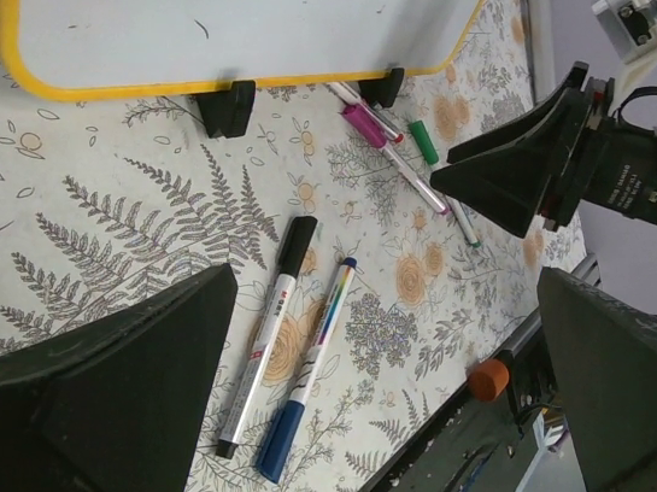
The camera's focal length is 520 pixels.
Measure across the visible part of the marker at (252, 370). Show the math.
Actual size ≈ 13.7 cm
Endpoints: (223, 456), (305, 216)
Size in the image = sqrt((305 - 223)^2 + (456 - 216)^2) = 254 px
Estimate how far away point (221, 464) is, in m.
0.26
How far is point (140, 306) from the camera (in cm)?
10.7
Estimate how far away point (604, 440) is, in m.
0.10
